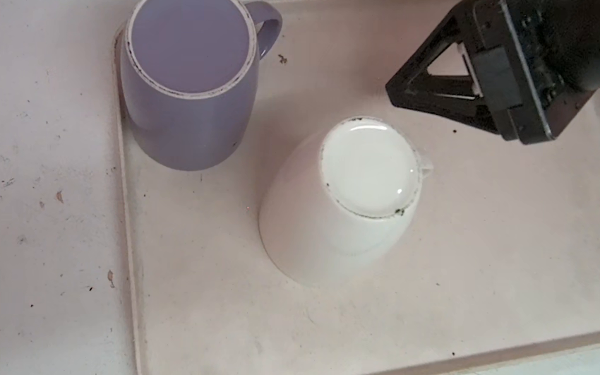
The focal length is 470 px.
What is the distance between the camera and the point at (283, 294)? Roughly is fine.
0.32 m

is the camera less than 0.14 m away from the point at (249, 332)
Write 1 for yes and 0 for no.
0

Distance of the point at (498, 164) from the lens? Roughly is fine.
0.38 m

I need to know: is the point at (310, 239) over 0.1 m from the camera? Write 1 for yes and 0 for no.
1

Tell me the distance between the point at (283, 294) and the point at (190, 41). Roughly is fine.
0.16 m

